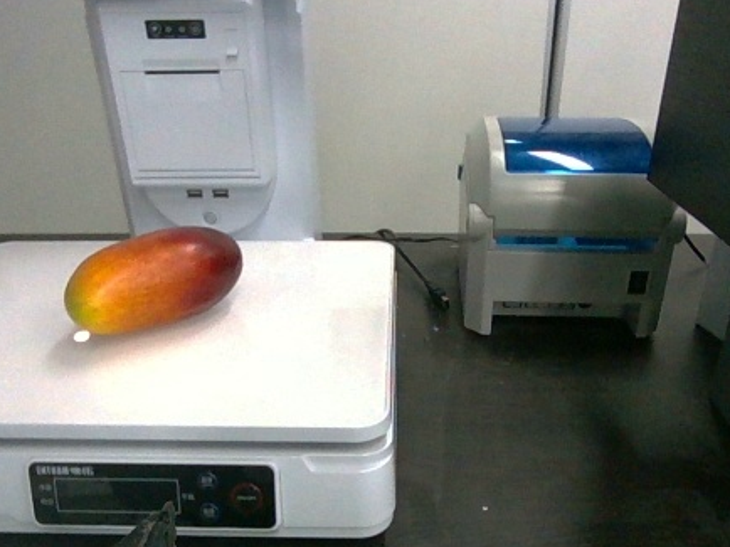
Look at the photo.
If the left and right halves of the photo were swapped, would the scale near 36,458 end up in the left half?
No
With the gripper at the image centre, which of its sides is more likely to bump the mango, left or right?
Left
